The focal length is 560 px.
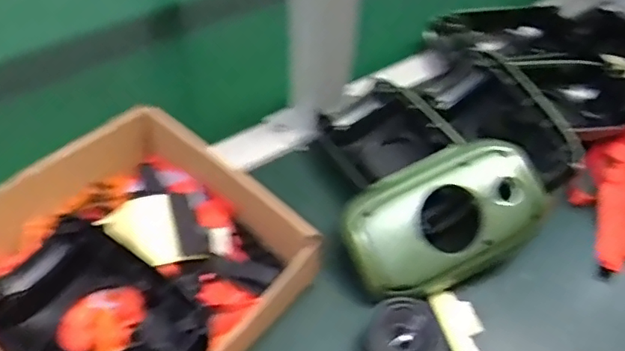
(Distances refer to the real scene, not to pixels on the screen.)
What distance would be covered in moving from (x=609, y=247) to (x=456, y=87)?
203mm

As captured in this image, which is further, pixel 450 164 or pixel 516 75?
pixel 516 75

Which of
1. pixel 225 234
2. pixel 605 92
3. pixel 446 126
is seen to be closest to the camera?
pixel 225 234

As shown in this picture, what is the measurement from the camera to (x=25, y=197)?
441mm

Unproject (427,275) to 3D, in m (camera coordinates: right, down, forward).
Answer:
(0.088, 0.076, 0.427)

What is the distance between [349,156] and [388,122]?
0.155 ft

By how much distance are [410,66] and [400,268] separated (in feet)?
0.921

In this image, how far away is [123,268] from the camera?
409 mm

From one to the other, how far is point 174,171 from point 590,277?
377 millimetres

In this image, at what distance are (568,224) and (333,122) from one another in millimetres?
236

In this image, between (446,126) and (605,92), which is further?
(605,92)

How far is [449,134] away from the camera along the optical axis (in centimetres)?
50.1

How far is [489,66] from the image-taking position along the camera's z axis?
0.523 m

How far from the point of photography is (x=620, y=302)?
480mm

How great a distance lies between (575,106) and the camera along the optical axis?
567 mm

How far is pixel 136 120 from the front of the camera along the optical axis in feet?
1.543

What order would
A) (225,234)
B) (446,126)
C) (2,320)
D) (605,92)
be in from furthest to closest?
(605,92)
(446,126)
(225,234)
(2,320)

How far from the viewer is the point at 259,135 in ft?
1.801

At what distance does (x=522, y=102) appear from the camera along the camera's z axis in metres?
0.497

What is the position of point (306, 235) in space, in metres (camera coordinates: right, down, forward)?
(-0.004, 0.043, 0.408)

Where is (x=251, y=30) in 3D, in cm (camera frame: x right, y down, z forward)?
(-7.5, -18.2, 70.2)

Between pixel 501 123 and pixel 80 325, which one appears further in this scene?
pixel 501 123

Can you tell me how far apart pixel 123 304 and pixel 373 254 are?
186mm
